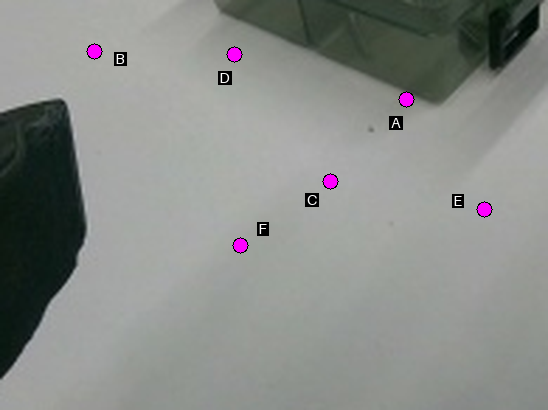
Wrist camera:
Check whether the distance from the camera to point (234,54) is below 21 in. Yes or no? yes
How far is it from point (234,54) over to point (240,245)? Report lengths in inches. 4 in
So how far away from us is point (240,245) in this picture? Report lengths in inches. 8 in
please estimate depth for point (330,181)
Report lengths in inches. 8 in
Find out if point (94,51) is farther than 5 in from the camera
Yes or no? yes
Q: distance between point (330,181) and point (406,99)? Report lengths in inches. 2 in
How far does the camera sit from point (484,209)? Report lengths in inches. 7 in
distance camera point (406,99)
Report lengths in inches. 9 in
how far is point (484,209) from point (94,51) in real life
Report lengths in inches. 8 in
